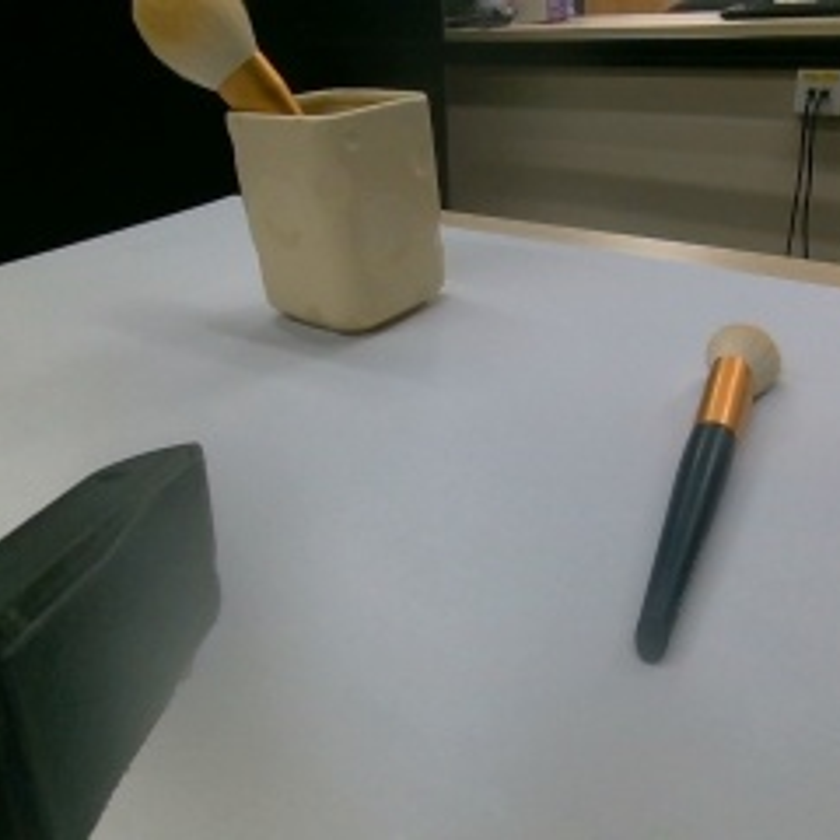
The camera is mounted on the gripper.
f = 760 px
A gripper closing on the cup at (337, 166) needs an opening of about 9.4 centimetres.
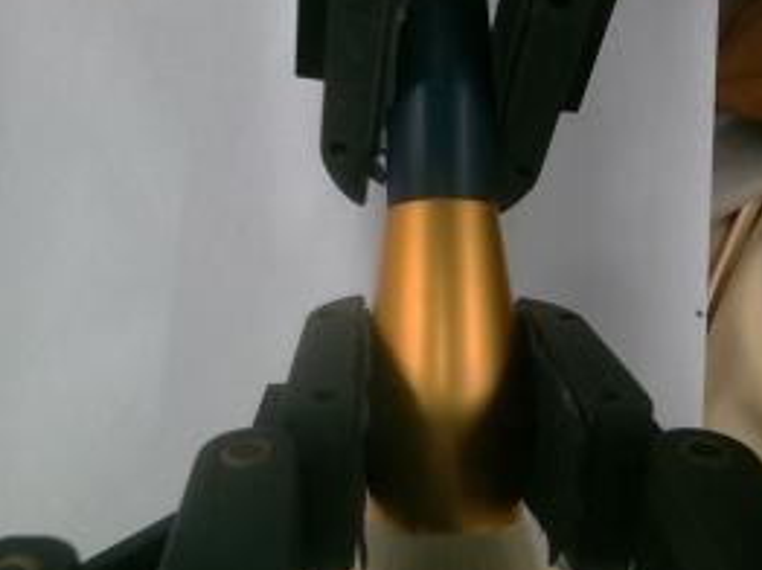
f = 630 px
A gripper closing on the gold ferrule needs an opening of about 1.7 centimetres.
